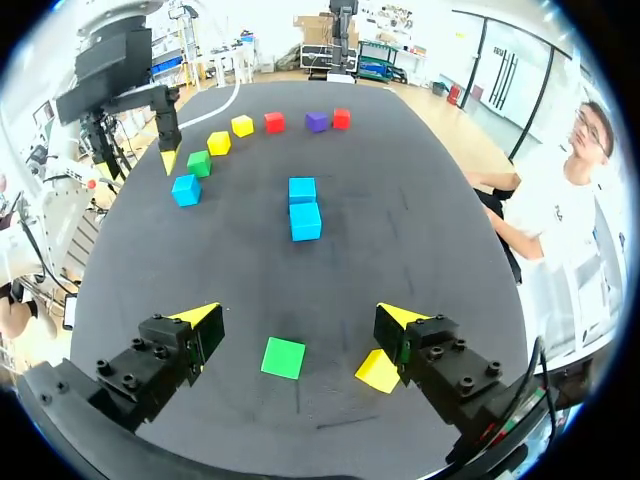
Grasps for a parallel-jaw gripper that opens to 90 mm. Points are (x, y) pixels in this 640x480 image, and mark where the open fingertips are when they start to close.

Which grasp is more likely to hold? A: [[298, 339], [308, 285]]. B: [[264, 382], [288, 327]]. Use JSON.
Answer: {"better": "B", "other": "finger_hits_object"}

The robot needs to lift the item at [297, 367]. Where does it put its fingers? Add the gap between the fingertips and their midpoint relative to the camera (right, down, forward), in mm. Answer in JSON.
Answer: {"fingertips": [[257, 350], [314, 364]], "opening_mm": 51, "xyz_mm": [-19, 109, 161]}

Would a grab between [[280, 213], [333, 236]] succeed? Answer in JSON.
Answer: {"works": true}

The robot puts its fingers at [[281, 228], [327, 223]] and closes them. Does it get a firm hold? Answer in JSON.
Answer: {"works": true}

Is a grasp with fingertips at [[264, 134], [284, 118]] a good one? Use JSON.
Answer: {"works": true}

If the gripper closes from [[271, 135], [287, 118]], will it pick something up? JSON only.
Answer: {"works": true}

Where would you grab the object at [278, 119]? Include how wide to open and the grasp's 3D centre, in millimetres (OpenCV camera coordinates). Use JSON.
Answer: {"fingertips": [[260, 127], [288, 123]], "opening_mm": 54, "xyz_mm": [-61, -205, 363]}

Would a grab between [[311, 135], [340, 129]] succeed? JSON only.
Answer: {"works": false, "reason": "misses"}

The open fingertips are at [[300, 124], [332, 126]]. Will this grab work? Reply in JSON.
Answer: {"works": true}

